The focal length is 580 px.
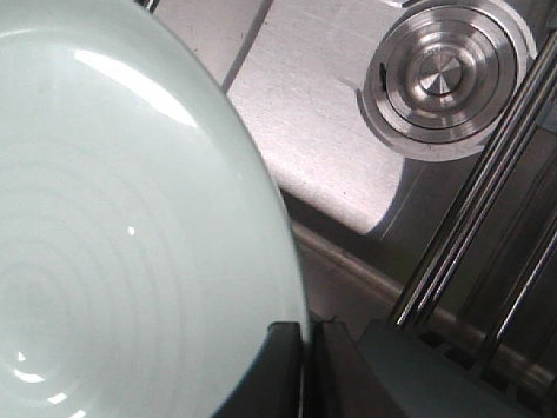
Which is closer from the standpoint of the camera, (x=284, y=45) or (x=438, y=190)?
(x=438, y=190)

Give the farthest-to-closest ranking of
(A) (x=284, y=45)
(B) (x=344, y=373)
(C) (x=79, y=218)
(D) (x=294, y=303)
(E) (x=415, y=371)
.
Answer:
(A) (x=284, y=45) → (E) (x=415, y=371) → (C) (x=79, y=218) → (D) (x=294, y=303) → (B) (x=344, y=373)

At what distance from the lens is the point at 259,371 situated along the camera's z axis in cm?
9.3

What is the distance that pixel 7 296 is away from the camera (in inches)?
6.27

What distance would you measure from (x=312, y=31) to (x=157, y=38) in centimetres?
39.8

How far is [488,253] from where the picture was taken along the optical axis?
43.1cm

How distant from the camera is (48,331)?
0.155 m

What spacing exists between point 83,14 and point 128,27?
0.59 inches

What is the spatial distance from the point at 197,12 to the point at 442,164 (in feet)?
0.879

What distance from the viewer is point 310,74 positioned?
1.636ft

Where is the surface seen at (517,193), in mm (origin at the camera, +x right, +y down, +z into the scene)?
(178, -11, 427)

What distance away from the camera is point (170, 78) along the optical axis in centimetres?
13.7

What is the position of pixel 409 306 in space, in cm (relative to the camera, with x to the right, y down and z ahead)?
(5.6, 4.2, 24.6)

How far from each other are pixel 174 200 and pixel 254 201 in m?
0.021

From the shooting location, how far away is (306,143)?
1.606 ft

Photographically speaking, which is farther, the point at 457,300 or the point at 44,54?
the point at 457,300

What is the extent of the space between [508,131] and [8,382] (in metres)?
0.214

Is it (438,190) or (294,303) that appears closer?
(294,303)

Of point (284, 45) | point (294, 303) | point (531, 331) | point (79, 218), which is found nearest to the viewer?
point (294, 303)

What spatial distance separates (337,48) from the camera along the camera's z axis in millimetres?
493

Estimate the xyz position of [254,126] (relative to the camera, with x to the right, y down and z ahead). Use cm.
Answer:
(-2.0, -7.2, 50.8)

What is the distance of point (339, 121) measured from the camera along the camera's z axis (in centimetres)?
48.2

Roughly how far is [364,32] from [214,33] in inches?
5.49
